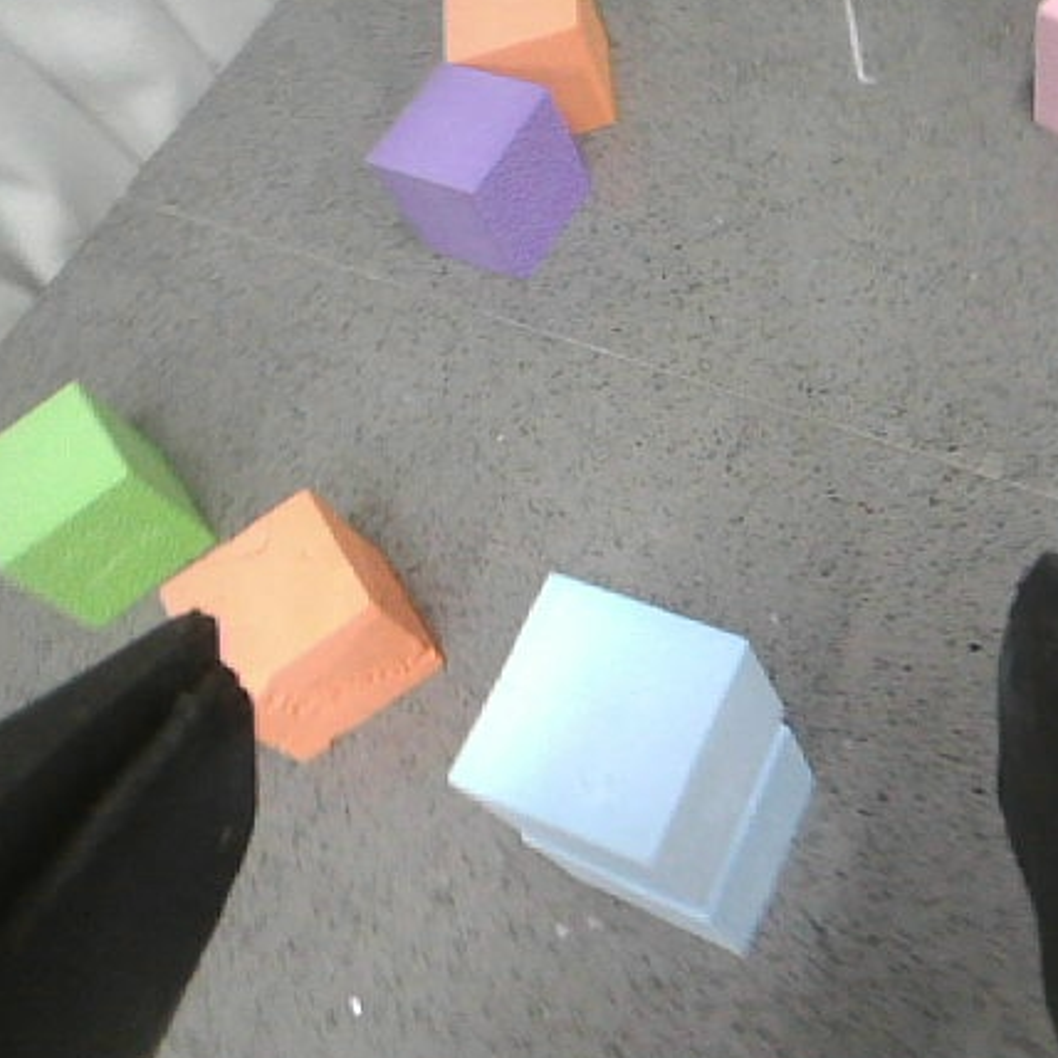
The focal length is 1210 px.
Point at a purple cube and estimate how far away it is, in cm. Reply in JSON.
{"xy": [483, 169], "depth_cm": 49.6}
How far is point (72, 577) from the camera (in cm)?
47.6
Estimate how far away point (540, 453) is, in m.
0.490
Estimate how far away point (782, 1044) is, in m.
0.360
